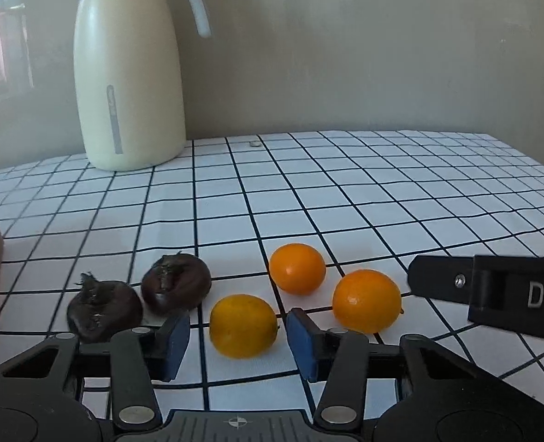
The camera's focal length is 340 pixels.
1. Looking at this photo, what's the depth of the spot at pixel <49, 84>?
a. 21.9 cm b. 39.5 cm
b
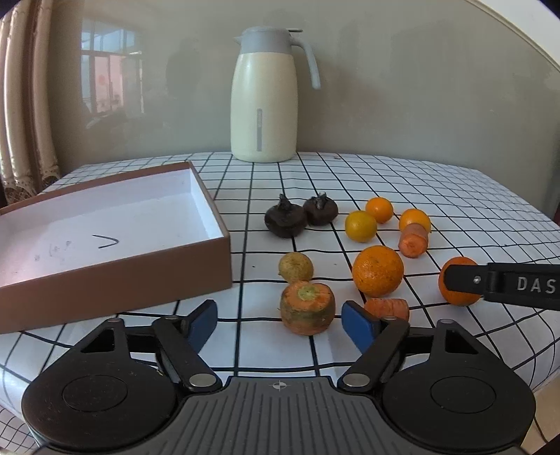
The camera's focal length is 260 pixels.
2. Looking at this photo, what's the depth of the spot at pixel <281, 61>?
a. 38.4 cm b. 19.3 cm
a
